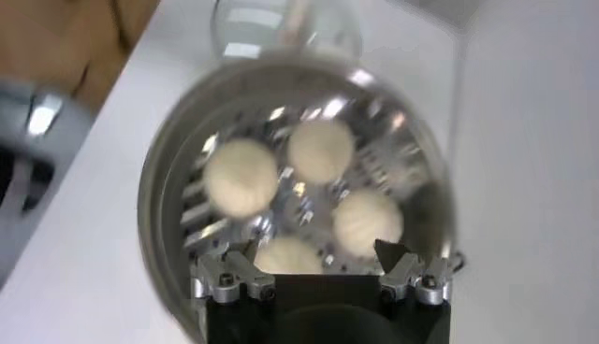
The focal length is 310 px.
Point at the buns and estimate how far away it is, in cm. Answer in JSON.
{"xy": [318, 150], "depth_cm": 33.2}
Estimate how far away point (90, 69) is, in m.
1.17
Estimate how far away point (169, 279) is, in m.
0.25
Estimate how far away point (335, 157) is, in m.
0.34
